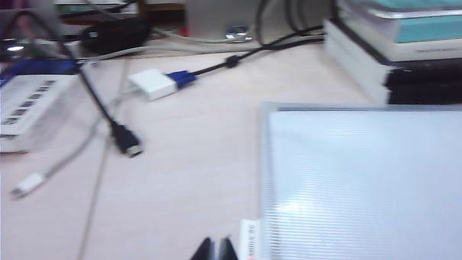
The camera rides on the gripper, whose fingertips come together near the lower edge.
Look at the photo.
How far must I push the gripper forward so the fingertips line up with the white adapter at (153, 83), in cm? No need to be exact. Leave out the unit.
35
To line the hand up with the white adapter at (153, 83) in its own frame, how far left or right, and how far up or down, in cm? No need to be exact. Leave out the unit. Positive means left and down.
12, 11
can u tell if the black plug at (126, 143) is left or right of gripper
left
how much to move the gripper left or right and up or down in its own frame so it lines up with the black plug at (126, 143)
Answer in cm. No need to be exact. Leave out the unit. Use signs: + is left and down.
12, 12
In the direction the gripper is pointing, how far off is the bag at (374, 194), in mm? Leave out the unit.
168
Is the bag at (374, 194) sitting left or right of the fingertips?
right
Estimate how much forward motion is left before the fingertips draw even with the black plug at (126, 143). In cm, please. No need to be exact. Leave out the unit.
23
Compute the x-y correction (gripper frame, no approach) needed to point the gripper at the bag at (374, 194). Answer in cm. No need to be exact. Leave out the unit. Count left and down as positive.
-12, 13
